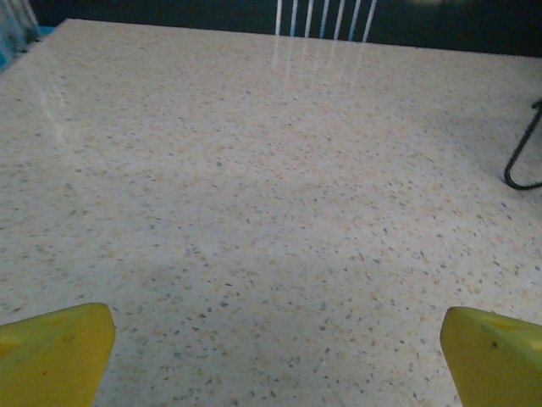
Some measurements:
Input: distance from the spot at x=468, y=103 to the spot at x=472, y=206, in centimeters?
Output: about 15.3 centimeters
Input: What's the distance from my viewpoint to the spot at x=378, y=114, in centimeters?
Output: about 30.6 centimeters
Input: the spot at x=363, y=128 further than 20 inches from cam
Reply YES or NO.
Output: NO
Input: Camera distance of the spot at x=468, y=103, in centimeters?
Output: about 33.3 centimeters
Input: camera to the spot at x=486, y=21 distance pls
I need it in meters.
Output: about 0.394 meters
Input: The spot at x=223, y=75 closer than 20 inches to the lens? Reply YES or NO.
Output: YES
